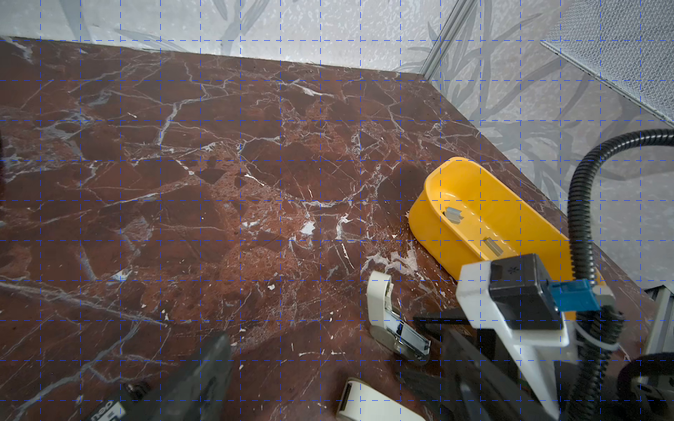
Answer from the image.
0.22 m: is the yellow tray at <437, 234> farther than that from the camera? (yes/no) yes
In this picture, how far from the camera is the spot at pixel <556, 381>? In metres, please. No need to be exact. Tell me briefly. Looks like 0.16 m.
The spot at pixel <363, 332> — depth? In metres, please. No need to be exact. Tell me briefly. The spot at pixel <363, 332> sits about 0.24 m away.
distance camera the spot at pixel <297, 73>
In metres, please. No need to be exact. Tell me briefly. Close to 0.49 m.
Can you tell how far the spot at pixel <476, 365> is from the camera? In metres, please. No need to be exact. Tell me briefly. Close to 0.07 m.
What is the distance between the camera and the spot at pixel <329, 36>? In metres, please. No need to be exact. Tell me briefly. Roughly 0.55 m.
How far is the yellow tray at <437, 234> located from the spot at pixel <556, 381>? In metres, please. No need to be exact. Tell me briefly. Around 0.15 m.
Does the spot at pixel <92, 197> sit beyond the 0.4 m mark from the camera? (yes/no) no
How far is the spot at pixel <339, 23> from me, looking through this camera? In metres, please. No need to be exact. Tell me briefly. It's about 0.54 m away.
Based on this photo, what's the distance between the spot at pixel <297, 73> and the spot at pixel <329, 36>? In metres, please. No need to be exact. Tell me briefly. roughly 0.14 m
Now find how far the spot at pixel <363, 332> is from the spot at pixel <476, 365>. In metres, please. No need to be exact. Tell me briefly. It comes to 0.18 m.
